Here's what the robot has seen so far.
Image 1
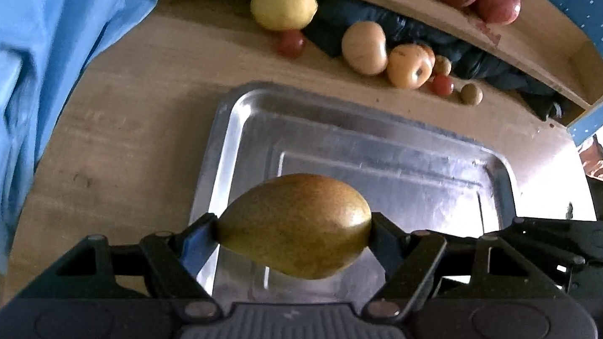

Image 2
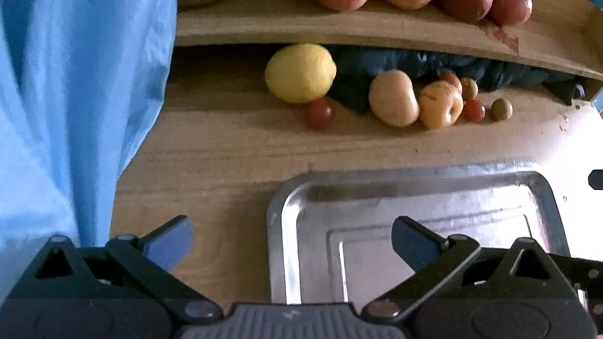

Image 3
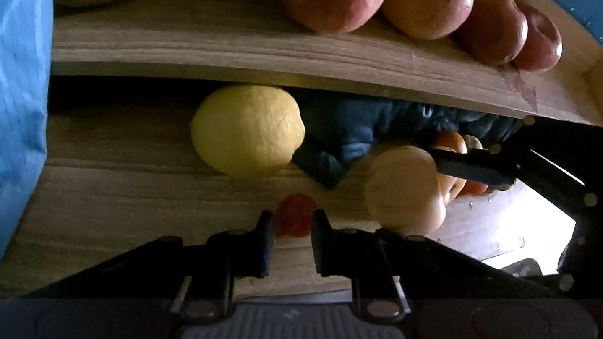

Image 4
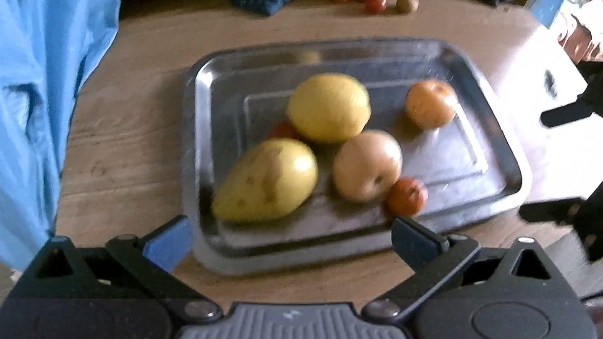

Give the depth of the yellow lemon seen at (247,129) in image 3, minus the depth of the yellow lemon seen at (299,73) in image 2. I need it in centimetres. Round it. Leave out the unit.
-10
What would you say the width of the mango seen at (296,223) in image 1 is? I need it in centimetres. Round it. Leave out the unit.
6
